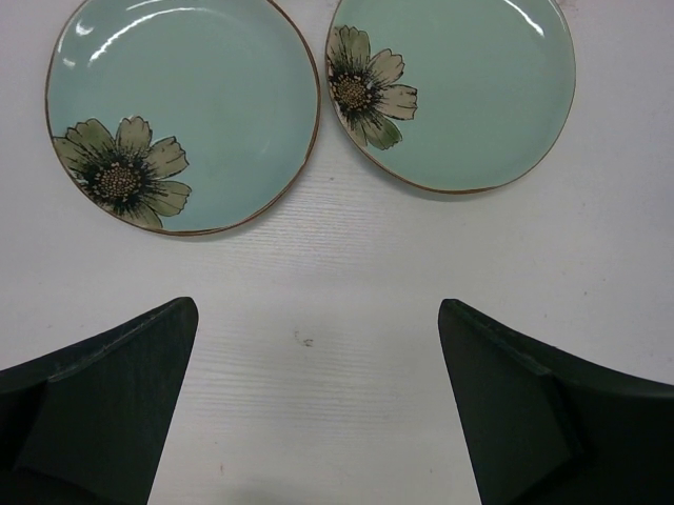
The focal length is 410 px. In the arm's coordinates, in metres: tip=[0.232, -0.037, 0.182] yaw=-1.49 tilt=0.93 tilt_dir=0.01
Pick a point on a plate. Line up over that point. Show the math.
Plate: pixel (183, 102)
Going straight down, the gripper lands at: (305, 290)
Gap right in the image ≈ -0.094 m
Gap up in the image ≈ 0.143 m
Image right, in the arm's axes = (cos(yaw), sin(yaw)) = (cos(-1.49), sin(-1.49)) = (0.081, -0.997)
Image up, in the arm's axes = (-sin(yaw), cos(yaw)) = (0.997, 0.081)
Move = gap right * image right + gap up * image up = -0.094 * (0.081, -0.997) + 0.143 * (0.997, 0.081) = (0.135, 0.105) m
New position = tip + move = (0.232, -0.037) + (0.135, 0.105) = (0.367, 0.068) m
Length of the move = sqrt(0.135^2 + 0.105^2) = 0.171 m
Lined up already (within 0.02 m)? 0.171 >= 0.02, so no
